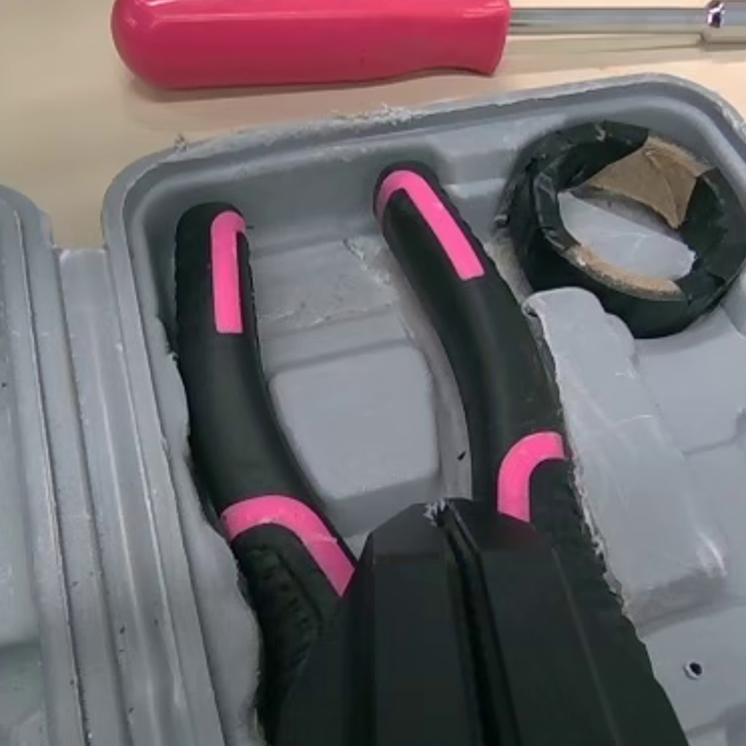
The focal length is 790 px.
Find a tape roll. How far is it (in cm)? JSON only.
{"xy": [610, 159], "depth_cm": 15.6}
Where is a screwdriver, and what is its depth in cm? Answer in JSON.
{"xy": [235, 29], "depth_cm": 17.1}
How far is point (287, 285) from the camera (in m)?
0.141
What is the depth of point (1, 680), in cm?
10.2
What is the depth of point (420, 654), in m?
0.064
